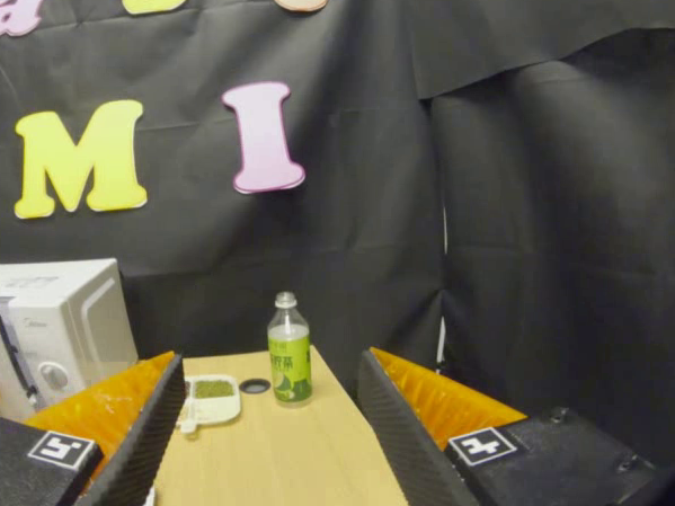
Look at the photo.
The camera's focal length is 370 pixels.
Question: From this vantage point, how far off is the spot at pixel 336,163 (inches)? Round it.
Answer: 36in

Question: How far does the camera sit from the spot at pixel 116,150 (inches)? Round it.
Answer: 29in

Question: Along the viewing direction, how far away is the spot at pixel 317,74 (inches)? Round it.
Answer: 33in

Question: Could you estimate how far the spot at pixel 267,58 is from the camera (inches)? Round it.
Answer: 32in

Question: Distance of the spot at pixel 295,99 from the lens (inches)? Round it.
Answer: 33in

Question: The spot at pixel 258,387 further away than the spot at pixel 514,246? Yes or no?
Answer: no

